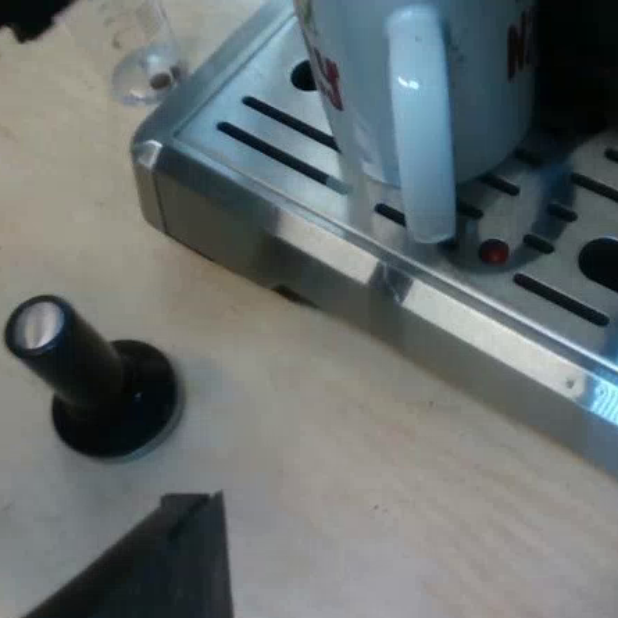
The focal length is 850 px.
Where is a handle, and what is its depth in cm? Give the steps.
Location: (418, 63)
Opposite edges: (394, 126), (450, 122)
Size in pixels = sqrt((450 - 394)**2 + (126 - 122)**2) = 56 px
Physical size ~ 1.6 cm
Depth = focal length * physical size / size in pixels = 850 * 1.6 / 56 = 24.3 cm
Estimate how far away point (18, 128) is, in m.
0.426
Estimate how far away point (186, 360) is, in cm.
35.3
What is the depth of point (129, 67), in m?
0.406
